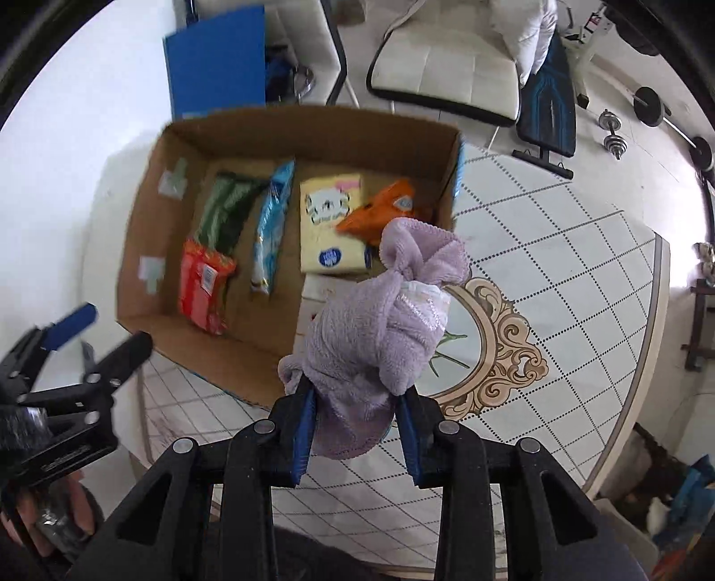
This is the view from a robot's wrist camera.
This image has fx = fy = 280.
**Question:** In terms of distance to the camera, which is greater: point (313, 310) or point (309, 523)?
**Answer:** Point (309, 523).

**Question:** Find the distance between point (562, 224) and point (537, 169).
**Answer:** 7.7 centimetres.

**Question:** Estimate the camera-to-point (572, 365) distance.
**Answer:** 26.5 centimetres.

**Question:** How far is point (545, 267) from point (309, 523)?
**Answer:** 50.8 centimetres.

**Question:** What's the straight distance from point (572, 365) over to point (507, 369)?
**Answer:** 10.0 centimetres.

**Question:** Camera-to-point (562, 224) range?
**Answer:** 25.9 centimetres.

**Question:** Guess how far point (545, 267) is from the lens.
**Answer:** 26.7 centimetres.

